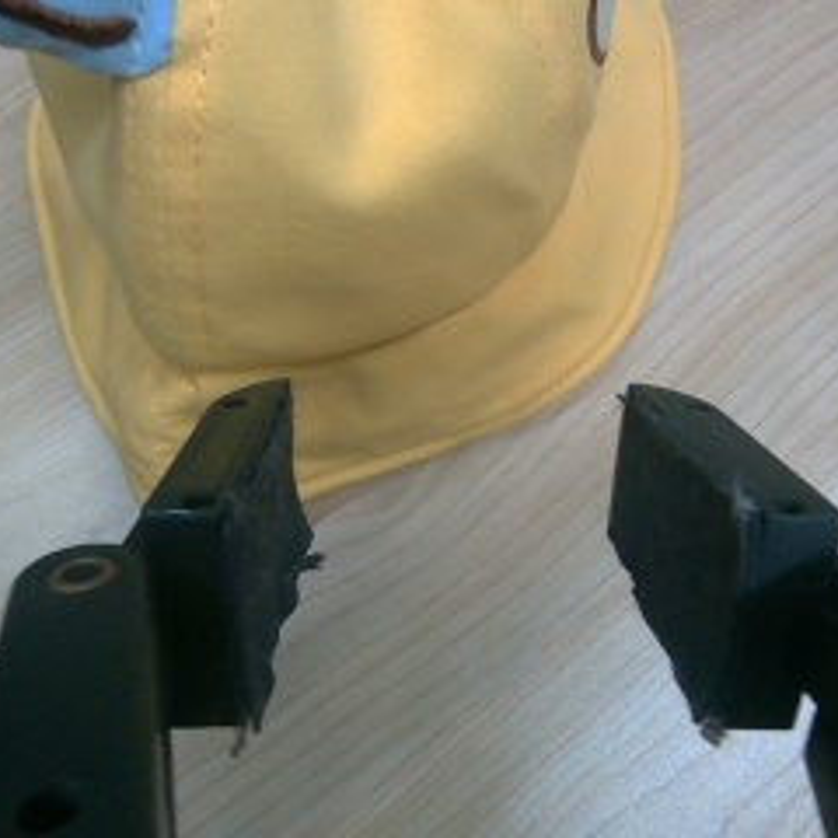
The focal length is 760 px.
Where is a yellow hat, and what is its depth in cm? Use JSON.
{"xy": [354, 204], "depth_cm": 12.6}
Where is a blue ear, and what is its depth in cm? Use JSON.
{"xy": [106, 36], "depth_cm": 10.6}
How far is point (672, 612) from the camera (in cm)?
8.9
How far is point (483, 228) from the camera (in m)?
0.14
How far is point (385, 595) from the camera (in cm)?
18.2
